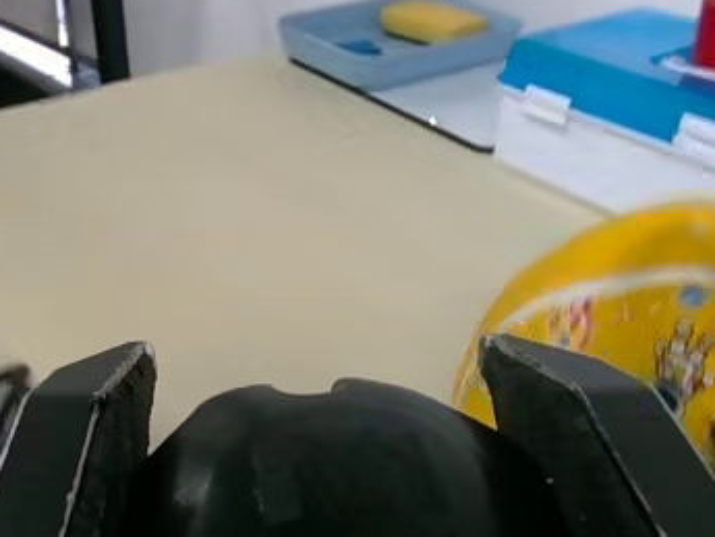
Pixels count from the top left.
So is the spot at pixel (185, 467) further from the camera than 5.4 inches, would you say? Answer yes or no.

no

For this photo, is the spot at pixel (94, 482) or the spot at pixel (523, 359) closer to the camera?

the spot at pixel (94, 482)

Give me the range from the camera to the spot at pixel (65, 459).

~2.6 inches

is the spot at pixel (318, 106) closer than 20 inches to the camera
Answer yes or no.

no

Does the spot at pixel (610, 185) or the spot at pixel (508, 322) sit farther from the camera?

the spot at pixel (610, 185)

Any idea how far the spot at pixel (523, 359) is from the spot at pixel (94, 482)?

~1.8 inches

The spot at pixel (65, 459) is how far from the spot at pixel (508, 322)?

~9.7 inches

